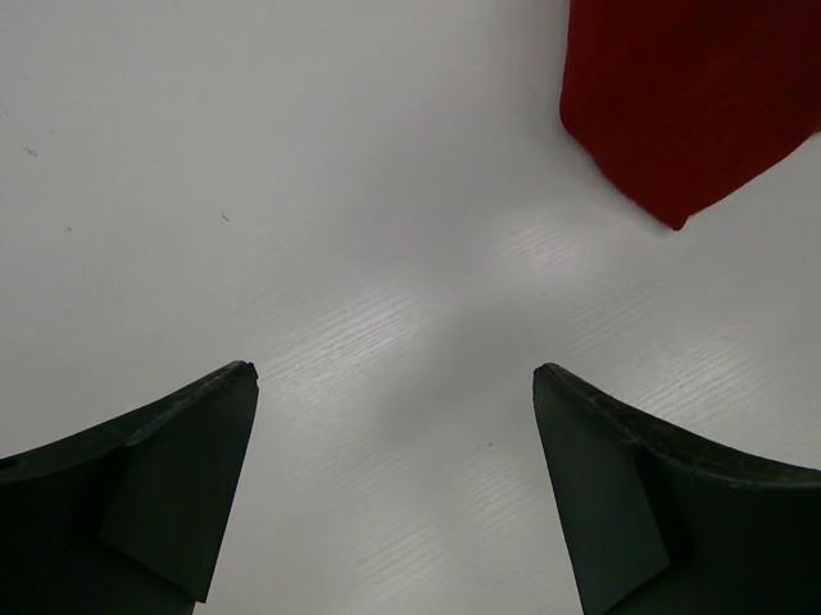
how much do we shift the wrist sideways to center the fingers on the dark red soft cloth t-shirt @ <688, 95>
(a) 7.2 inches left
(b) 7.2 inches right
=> (b)
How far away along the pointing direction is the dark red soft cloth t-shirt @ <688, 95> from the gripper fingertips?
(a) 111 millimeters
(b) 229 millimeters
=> (b)
